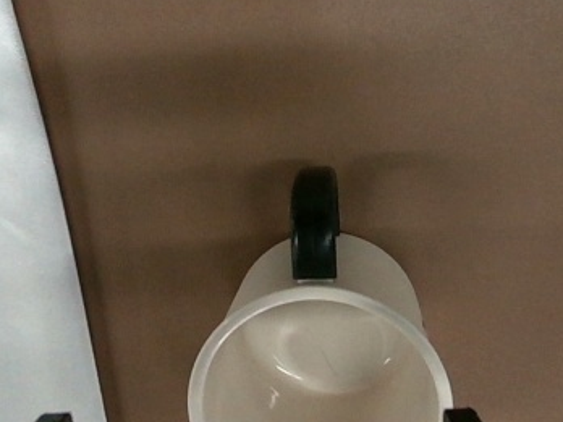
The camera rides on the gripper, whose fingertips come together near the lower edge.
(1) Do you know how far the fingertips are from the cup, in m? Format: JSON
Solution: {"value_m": 0.155}
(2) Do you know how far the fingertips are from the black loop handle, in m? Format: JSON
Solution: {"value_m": 0.092}
